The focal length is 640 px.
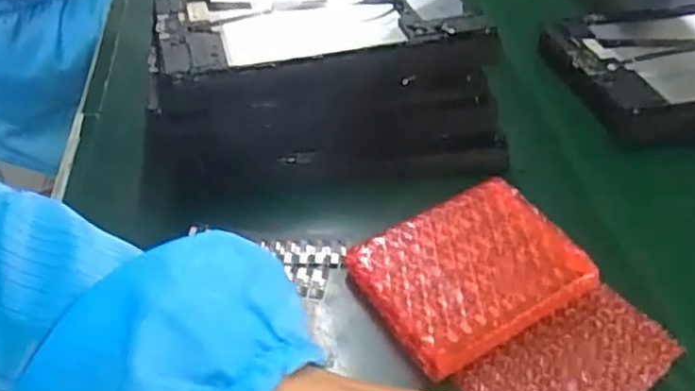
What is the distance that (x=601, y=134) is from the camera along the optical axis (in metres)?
0.57

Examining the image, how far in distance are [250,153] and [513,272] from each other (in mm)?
195

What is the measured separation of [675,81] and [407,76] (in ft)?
0.91

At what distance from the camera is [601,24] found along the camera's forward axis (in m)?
0.61

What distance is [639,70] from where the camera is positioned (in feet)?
1.86

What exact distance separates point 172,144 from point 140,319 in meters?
0.23

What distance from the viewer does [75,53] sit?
0.84 m

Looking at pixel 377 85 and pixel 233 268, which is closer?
pixel 233 268

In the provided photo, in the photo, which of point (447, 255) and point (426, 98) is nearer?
point (447, 255)

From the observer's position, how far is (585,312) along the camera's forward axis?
0.39m

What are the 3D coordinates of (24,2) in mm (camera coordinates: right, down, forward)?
(-415, -247, 796)

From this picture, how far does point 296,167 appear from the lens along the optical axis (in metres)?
0.46

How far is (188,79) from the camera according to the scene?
416 mm

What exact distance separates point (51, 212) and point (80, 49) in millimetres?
619

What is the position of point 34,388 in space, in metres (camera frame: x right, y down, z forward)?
(-0.133, 0.082, 0.275)

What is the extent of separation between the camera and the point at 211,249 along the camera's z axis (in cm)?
26.5

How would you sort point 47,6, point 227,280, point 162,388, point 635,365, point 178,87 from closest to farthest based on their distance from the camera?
1. point 162,388
2. point 227,280
3. point 635,365
4. point 178,87
5. point 47,6

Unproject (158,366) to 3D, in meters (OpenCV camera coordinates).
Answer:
(-0.066, 0.060, 0.227)

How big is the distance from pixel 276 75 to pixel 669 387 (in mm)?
293

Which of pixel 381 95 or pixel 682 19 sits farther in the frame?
pixel 682 19

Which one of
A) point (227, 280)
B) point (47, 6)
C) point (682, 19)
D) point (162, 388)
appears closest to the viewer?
point (162, 388)

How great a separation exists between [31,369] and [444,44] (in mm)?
319

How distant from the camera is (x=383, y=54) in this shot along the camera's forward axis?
430 mm
